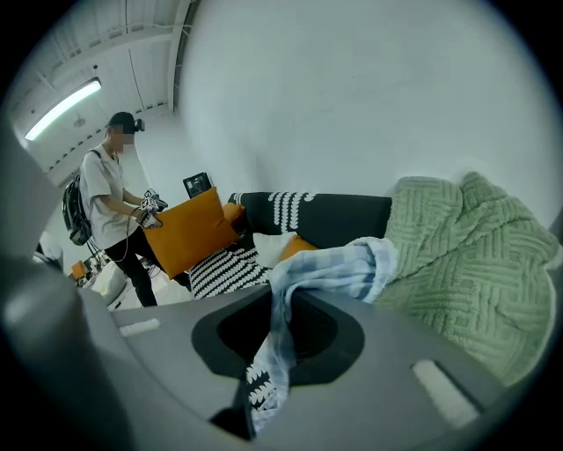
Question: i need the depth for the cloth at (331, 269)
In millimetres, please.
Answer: ~94 millimetres.

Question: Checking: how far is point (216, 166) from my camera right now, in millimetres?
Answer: ~1382 millimetres.

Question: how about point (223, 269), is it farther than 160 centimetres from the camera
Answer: No.

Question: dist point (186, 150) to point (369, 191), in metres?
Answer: ~3.104 metres.

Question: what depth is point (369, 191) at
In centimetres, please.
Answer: ~36.8 centimetres.

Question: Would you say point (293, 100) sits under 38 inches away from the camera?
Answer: Yes.

